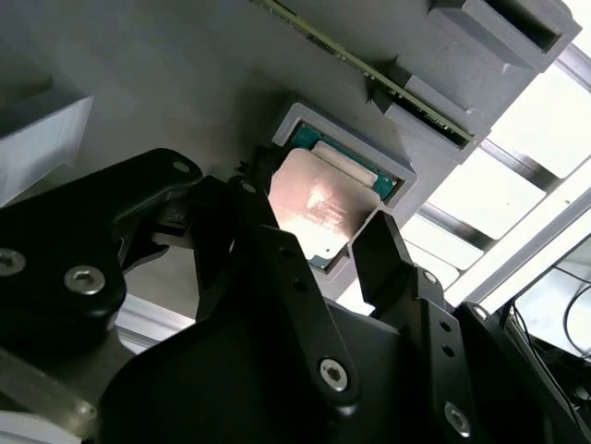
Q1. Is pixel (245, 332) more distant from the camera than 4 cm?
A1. Yes.

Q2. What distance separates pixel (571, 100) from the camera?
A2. ~14.7 cm.

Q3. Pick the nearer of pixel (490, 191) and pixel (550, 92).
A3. Pixel (550, 92).

